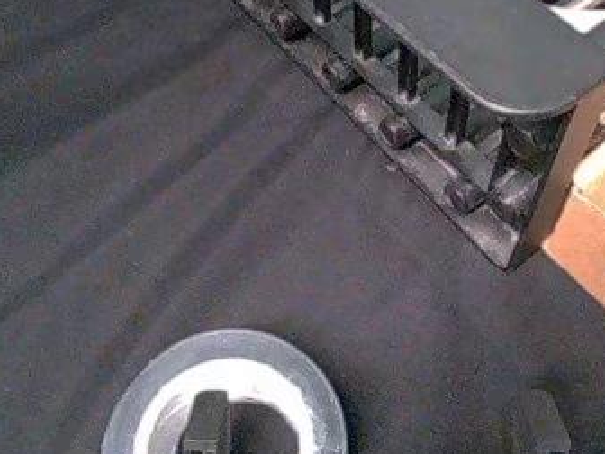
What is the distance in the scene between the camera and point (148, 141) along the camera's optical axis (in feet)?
0.828

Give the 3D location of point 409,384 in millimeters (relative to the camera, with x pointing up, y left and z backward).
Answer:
(-44, -30, -199)

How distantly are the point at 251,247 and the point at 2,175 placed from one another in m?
0.095

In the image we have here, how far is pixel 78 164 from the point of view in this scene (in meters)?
0.251

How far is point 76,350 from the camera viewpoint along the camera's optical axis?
0.710ft

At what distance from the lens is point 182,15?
283mm

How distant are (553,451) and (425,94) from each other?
12.2 centimetres

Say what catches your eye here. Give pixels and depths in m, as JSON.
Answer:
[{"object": "grey-silver duct tape roll", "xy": [242, 418], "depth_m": 0.198}]

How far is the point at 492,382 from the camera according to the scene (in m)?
0.196

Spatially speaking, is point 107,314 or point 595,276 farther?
point 107,314

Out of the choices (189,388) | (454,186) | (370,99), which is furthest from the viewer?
(370,99)

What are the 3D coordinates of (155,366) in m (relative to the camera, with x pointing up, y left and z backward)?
(-0.036, 0.038, -0.190)

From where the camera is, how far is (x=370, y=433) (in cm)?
19.4

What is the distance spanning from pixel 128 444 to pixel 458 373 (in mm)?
90

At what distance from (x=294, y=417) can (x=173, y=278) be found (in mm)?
67

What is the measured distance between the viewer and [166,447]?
18.4 centimetres

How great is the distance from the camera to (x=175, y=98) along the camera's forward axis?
0.261 metres

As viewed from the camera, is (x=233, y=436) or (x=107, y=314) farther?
(x=107, y=314)
